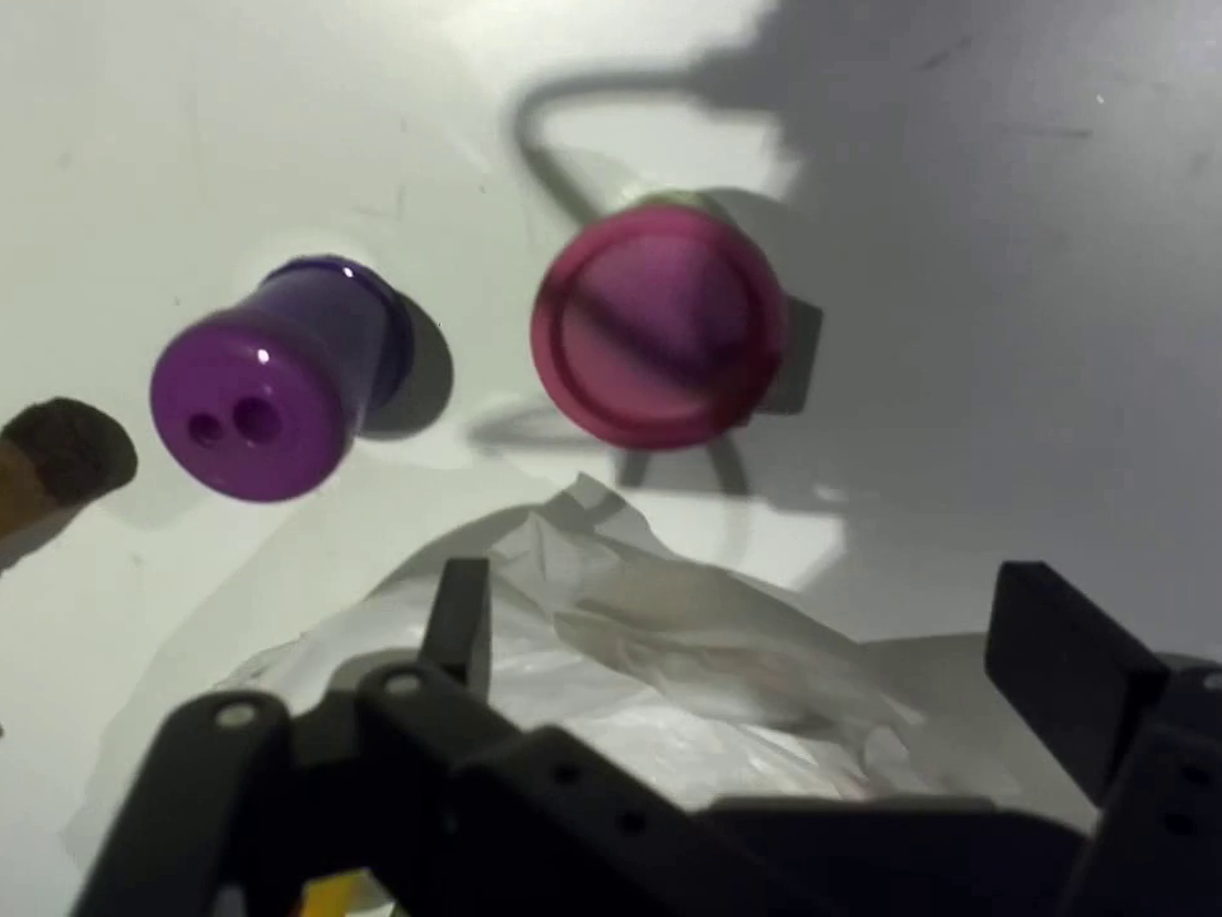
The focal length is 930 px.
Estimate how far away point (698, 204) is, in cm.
22.6
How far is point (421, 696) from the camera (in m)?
0.11
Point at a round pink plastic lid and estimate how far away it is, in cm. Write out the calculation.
Location: (661, 325)
Edge pixels: (542, 384), (775, 273)
Size in pixels = sqrt((775 - 542)^2 + (384 - 273)^2) = 258 px
Actual size ≈ 5.1 cm
Depth = focal length * actual size / size in pixels = 930 * 5.1 / 258 = 18.4 cm
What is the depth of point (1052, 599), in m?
0.14
